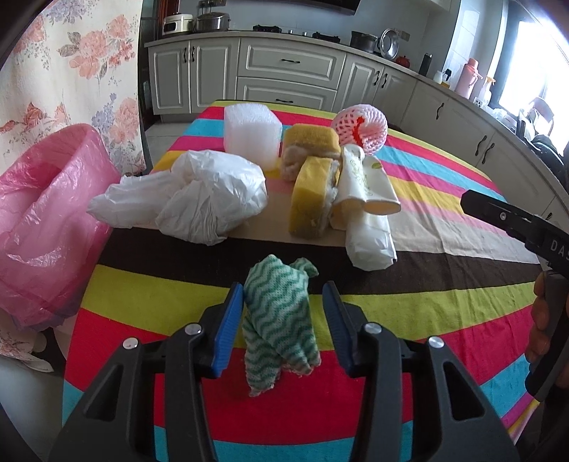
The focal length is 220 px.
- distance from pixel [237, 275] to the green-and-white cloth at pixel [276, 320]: 59 millimeters
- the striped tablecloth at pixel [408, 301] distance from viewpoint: 159 millimeters
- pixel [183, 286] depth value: 145 millimeters
